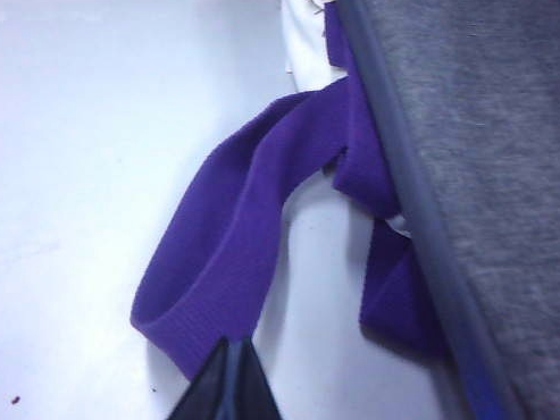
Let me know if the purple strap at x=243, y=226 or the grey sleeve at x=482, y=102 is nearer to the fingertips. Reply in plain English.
closer: the purple strap
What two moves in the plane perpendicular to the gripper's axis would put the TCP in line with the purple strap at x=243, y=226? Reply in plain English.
Move 0.9 cm left and 5.8 cm down.
